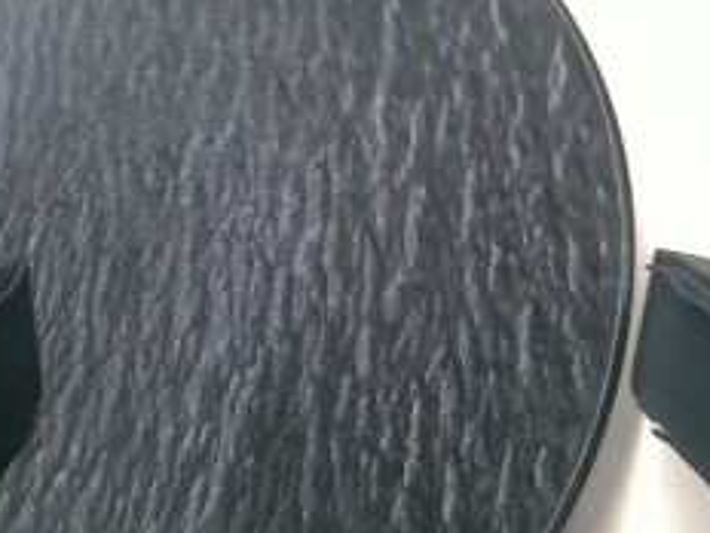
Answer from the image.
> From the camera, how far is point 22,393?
approximately 8.3 cm
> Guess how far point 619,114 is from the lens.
approximately 14.6 cm
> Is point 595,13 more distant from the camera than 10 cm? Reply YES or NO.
YES
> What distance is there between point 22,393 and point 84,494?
approximately 8.0 cm
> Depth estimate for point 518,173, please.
approximately 14.6 cm
